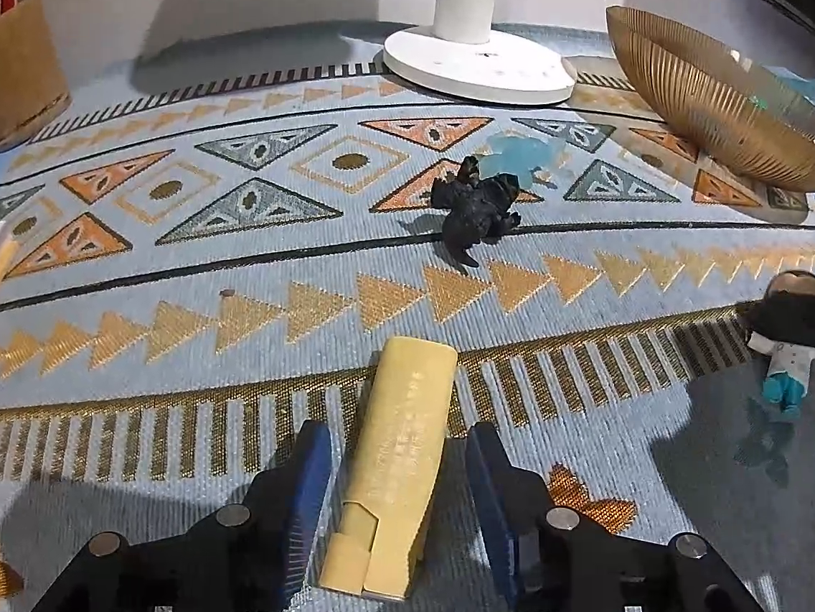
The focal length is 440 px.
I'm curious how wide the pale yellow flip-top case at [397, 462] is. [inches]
0.9

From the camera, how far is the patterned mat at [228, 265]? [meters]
0.172

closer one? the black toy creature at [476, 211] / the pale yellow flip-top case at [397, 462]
pale yellow flip-top case

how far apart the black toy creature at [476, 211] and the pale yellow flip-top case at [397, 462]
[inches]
4.2

